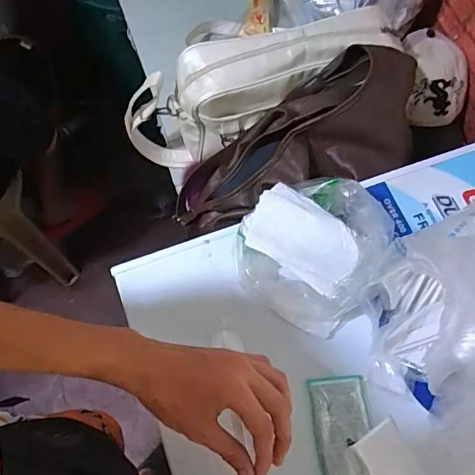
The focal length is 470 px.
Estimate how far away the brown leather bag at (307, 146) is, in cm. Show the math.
Opposite edges: (176, 201), (409, 124)
Real size ≈ 34.4 cm
Size in the image = √((409 − 176)² + (201 − 124)²) = 245 px
Depth = focal length × real size ÷ size in the image = 470 × 34.4 ÷ 245 = 66.0 cm
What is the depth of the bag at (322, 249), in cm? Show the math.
Opposite edges: (354, 180), (288, 322)
Real size ≈ 18.1 cm
Size in the image = √((354 − 288)² + (322 − 180)²) = 157 px
Depth = focal length × real size ÷ size in the image = 470 × 18.1 ÷ 157 = 54.2 cm
